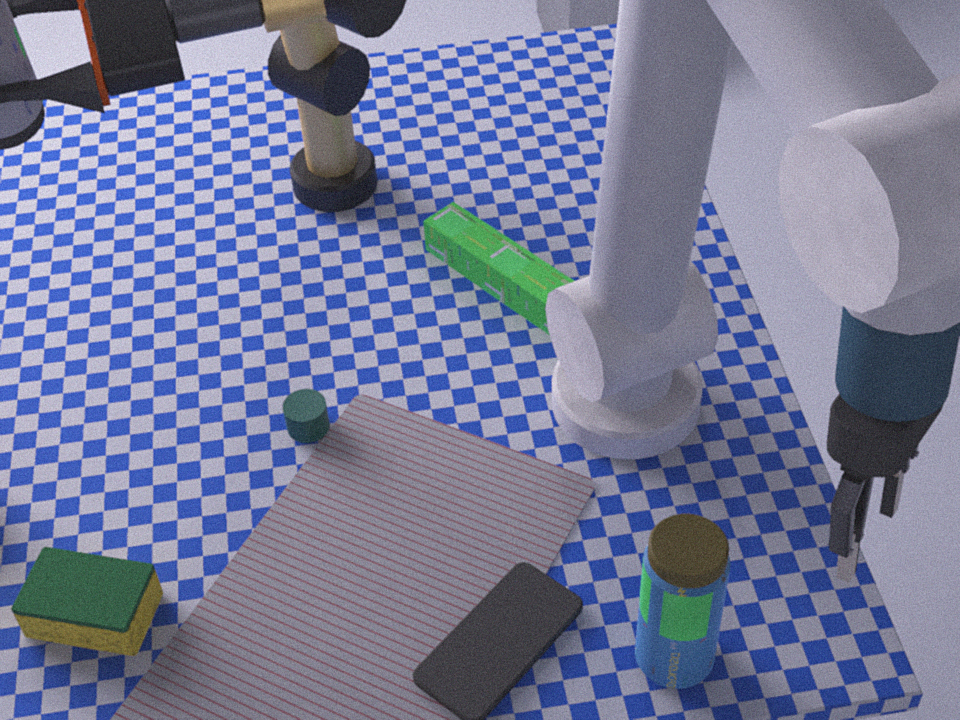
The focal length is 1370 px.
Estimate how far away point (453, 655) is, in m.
1.07
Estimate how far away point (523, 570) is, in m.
1.12
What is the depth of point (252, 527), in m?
1.17
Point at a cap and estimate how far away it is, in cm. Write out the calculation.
Pixel: (306, 415)
Opposite edges: (301, 389), (311, 442)
Apparent size = sqrt((311 - 301)^2 + (442 - 389)^2) = 54 px
Actual size: about 4.9 cm
Depth = focal length * actual size / apparent size = 1370 * 4.9 / 54 = 124.3 cm
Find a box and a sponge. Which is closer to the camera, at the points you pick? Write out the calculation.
Box: pixel (493, 262), depth: about 133.0 cm
Sponge: pixel (88, 601), depth: about 107.8 cm
Compare the depths: 107.8 < 133.0
Closer to the camera: sponge
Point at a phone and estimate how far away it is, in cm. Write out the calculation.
Pixel: (497, 642)
Opposite edges: (468, 614), (529, 669)
Apparent size = sqrt((529 - 468)^2 + (669 - 614)^2) = 82 px
Actual size: about 6.8 cm
Depth = focal length * actual size / apparent size = 1370 * 6.8 / 82 = 113.6 cm
